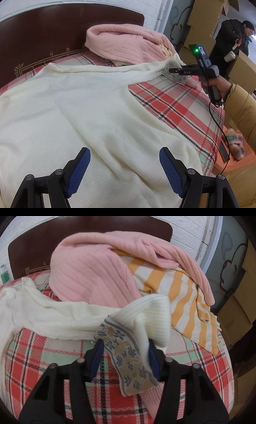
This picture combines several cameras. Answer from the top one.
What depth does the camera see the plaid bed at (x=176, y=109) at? I'd estimate 28.9 centimeters.
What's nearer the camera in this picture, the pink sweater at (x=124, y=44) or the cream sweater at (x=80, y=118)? Should be the cream sweater.
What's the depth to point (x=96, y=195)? Around 10.9 centimeters.
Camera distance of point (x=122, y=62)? That's 38.7 centimeters.
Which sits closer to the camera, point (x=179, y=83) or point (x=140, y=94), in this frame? Point (x=140, y=94), it seems.
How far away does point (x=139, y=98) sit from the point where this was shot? Close to 29.3 centimeters.
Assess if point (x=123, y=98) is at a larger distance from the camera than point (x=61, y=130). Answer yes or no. Yes
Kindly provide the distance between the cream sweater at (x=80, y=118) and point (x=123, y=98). 10.6 centimeters
